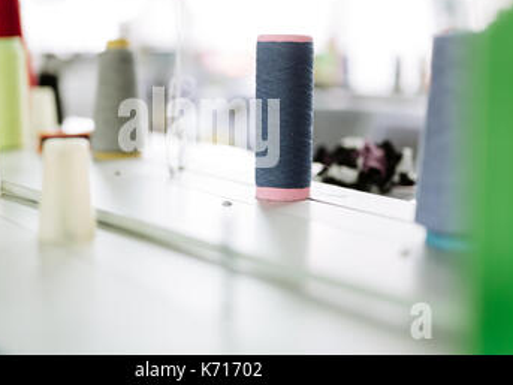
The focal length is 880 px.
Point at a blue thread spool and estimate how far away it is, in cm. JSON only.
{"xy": [443, 143], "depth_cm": 68.0}
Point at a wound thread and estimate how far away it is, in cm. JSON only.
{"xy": [290, 119], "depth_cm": 81.3}
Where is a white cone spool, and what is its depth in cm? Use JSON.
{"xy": [66, 192], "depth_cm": 73.0}
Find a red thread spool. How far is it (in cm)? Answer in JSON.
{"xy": [9, 20], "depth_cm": 116.4}
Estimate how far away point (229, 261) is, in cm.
69.0
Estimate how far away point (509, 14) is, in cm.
55.9
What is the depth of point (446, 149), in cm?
67.6
